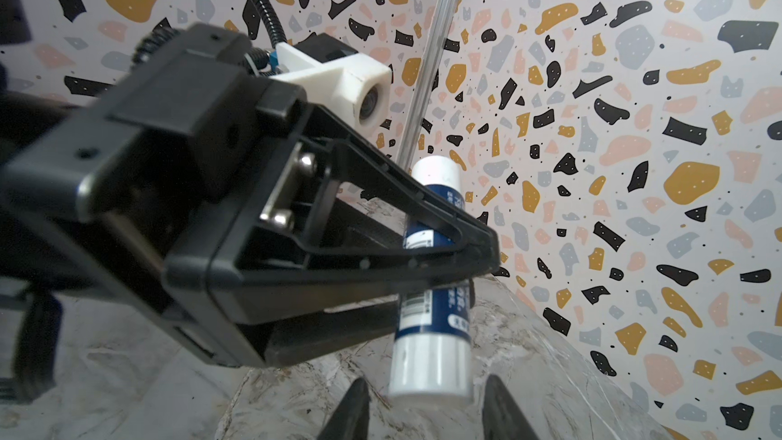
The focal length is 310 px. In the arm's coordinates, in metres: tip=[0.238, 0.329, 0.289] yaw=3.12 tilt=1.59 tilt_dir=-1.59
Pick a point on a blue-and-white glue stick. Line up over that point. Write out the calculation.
Blue-and-white glue stick: pixel (434, 316)
Where the gripper would land: (423, 391)
Offset right in the image ≈ -0.003 m
Offset up in the image ≈ 0.008 m
Image right, in the arm's axes = (cos(yaw), sin(yaw)) = (cos(3.12), sin(3.12)) = (-1.000, 0.022)
Image up, in the arm's axes = (-sin(yaw), cos(yaw)) = (-0.022, -1.000)
Move = offset right × image right + offset up × image up = -0.003 × (-1.000, 0.022) + 0.008 × (-0.022, -1.000) = (0.003, -0.008) m
Goal = tip + move = (0.238, 0.329) + (0.003, -0.008) = (0.241, 0.321) m
Length of the move = √(0.003² + (-0.008)²) = 0.009 m
Lined up already (within 0.02 m)? 0.009 < 0.02, so yes
